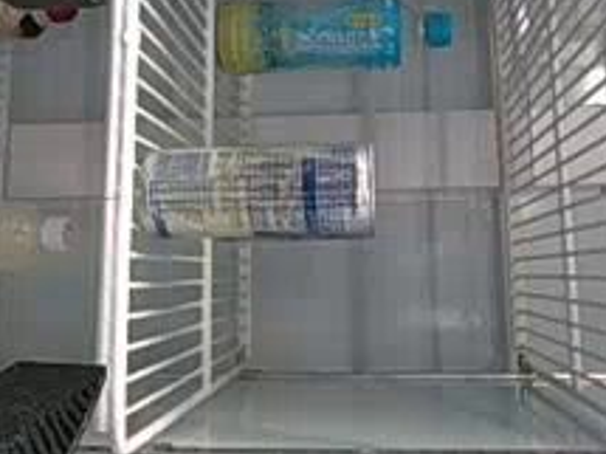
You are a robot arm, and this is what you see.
The camera sees the spot at pixel (379, 351) at a depth of 0.645m.
The spot at pixel (46, 184) lies at roughly 0.692m from the camera.
Comparing the spot at pixel (238, 415) and the spot at pixel (314, 373), the smaller distance from the camera belongs to the spot at pixel (238, 415).
